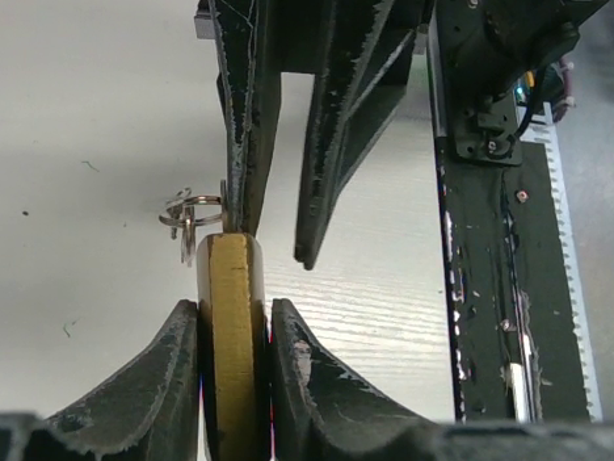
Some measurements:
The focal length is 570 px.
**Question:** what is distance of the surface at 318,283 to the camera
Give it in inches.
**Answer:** 18.6 inches, roughly.

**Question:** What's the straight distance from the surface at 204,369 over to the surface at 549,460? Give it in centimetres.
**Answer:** About 7.0 centimetres apart.

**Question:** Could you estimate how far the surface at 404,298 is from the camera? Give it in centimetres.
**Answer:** Its depth is about 48.8 centimetres.

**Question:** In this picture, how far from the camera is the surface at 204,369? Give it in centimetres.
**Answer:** About 9.5 centimetres from the camera.

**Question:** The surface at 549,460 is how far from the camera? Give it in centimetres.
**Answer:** Somewhere near 3.4 centimetres.

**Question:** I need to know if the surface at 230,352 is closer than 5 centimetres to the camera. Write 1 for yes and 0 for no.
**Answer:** 0

